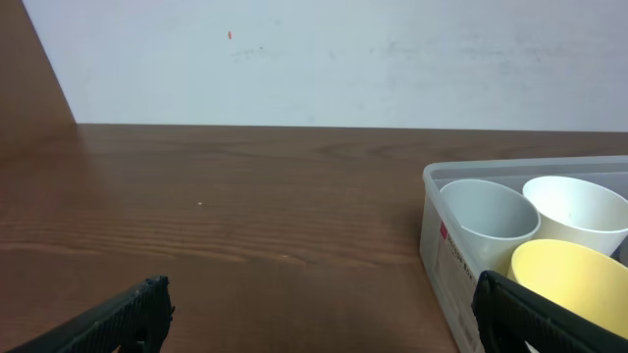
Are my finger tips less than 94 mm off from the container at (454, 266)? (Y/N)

N

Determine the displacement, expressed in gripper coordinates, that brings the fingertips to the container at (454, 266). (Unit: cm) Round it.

10 cm right, then 8 cm down, then 10 cm forward

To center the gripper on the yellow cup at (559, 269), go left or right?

right

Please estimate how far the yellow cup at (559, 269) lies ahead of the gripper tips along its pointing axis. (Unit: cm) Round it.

10 cm

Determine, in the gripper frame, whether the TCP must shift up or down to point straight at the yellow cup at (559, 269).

down

